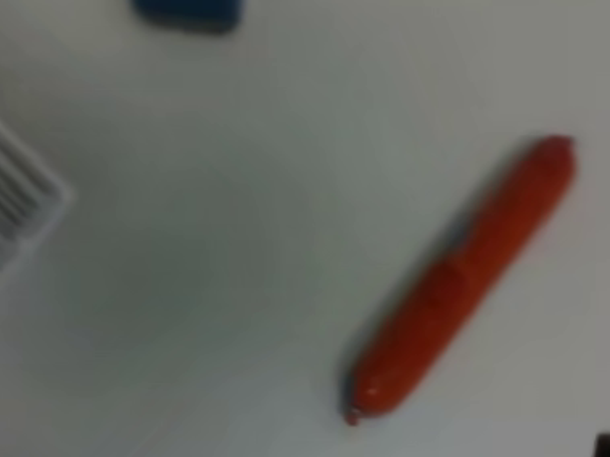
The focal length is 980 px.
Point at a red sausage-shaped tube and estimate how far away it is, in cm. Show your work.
Location: (445, 298)
Opposite edges: (348, 422), (570, 138)
Span in the image = sqrt((570 - 348)^2 + (422 - 138)^2) = 360 px
True span: about 16.6 cm
Distance from the camera = focal length * true span / span in the image = 980 * 16.6 / 360 = 45.2 cm
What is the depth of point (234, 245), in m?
0.445
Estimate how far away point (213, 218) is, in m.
0.449
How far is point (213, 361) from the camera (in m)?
0.426
